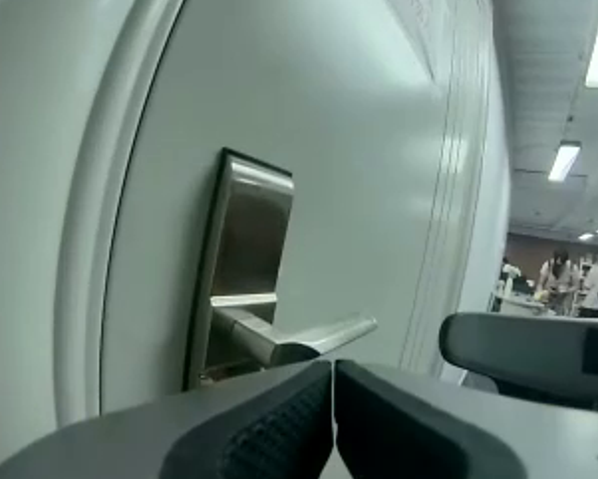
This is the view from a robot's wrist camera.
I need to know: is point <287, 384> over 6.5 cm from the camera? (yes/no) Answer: yes
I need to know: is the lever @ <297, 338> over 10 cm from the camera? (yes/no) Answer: yes
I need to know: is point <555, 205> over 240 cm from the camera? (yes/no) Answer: yes
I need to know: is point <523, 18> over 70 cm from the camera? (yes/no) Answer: yes
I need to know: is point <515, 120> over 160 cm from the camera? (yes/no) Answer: yes
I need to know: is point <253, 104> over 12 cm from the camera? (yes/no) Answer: yes
